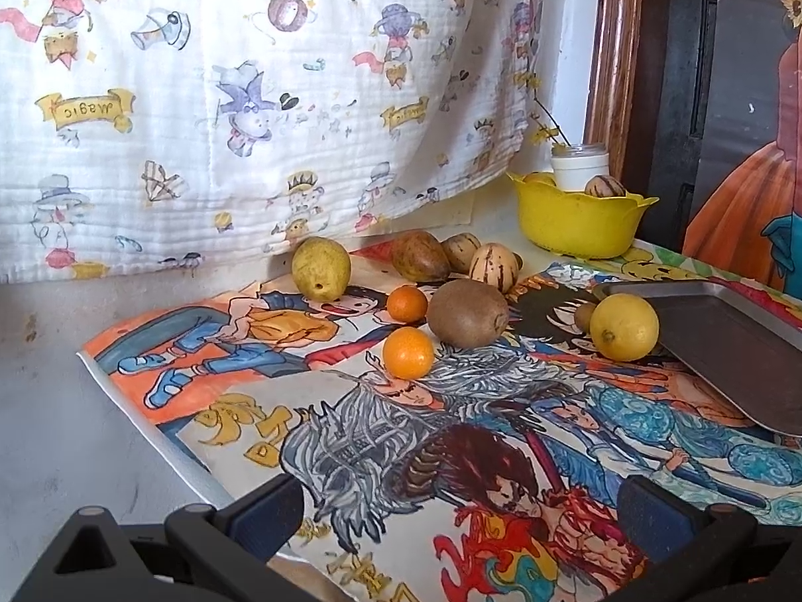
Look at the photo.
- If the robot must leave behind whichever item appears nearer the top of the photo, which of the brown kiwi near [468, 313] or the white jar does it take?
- the brown kiwi
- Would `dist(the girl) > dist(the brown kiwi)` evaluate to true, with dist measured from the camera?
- yes
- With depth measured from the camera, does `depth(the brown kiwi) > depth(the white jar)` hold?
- no
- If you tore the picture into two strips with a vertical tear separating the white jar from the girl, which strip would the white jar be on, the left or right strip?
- left
